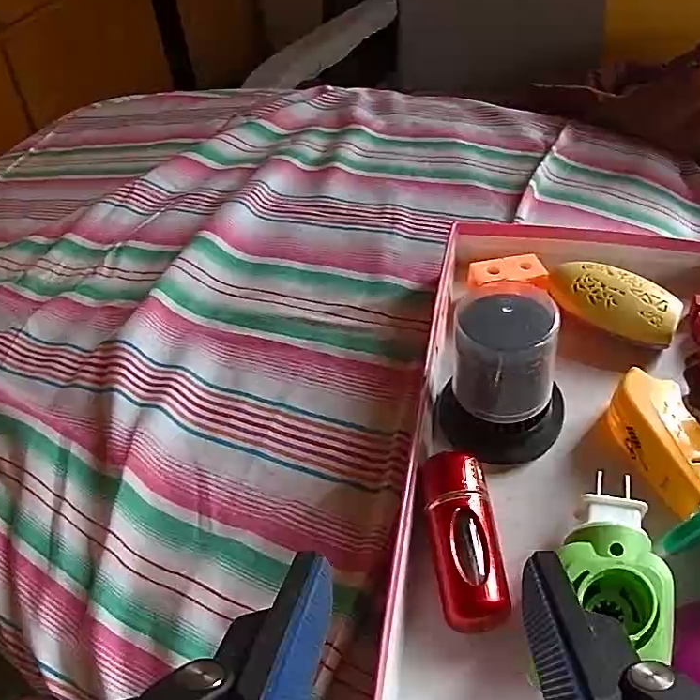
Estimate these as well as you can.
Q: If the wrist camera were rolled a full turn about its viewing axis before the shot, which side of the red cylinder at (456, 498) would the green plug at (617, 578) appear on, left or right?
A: right
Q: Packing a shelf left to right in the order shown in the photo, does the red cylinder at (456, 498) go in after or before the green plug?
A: before
